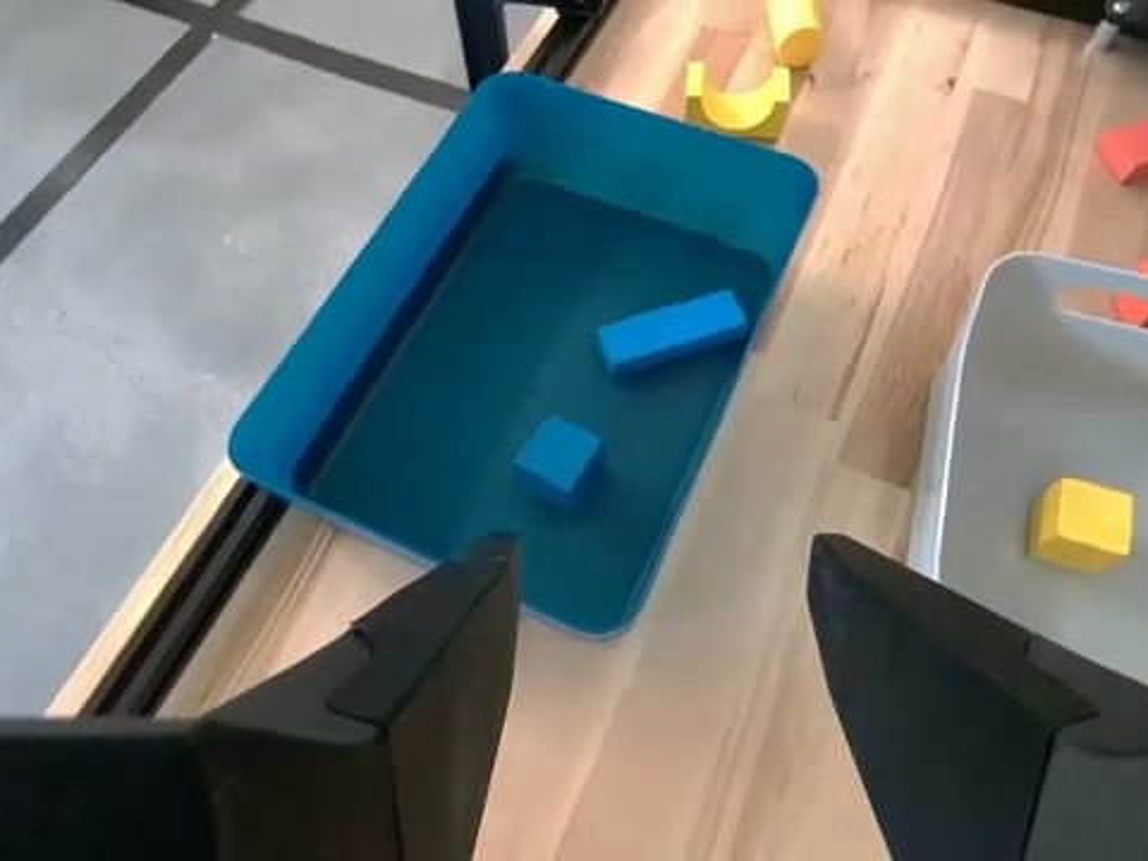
**Question:** Would the blue bin located at (584, 214) overhang the gripper more than the yellow cube located at (1084, 513) does?
**Answer:** yes

**Question:** Hauling the yellow cube located at (1084, 513) over to the blue block located at (694, 324), which side of the yellow cube located at (1084, 513) is the trailing side, left or right?
**Answer:** right

**Question:** If the camera rolled a full turn around its lens axis, which side of the image would the yellow cube located at (1084, 513) be on, left or right?
**Answer:** right

